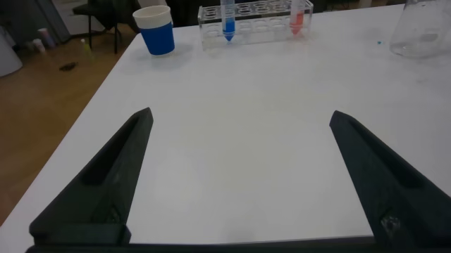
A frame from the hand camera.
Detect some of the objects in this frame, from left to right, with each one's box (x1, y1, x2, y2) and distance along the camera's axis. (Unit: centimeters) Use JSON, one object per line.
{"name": "blue and white cup", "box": [132, 6, 175, 56], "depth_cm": 44.6}
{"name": "clear test tube rack", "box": [198, 0, 314, 50], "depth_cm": 58.5}
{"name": "blue liquid test tube", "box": [221, 0, 235, 41], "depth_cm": 46.3}

